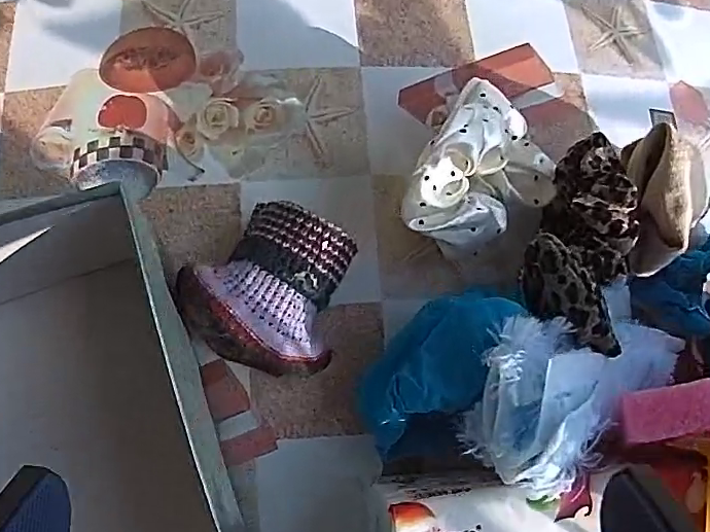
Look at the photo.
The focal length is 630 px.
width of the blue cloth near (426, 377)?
approximately 4.6 cm

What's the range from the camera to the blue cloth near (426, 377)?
approximately 25.2 cm

